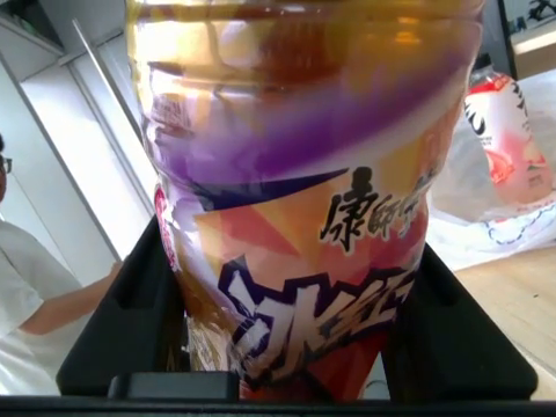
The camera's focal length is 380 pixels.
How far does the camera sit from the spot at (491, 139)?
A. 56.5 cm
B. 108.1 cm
A
